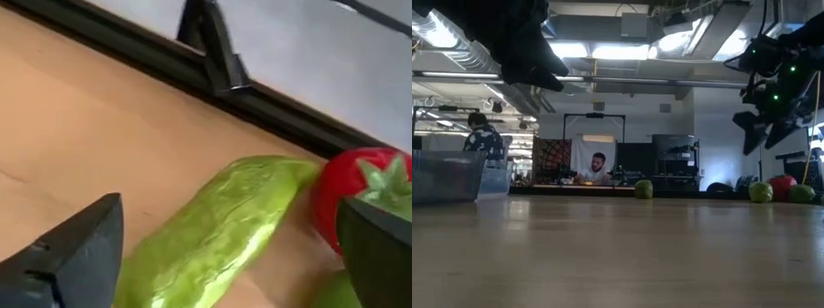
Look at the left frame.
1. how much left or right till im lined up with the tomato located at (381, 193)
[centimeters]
8.4 cm to the right.
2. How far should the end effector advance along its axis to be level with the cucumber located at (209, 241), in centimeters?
Approximately 6.4 cm.
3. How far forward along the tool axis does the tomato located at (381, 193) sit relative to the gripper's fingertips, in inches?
Approximately 3.2 in.
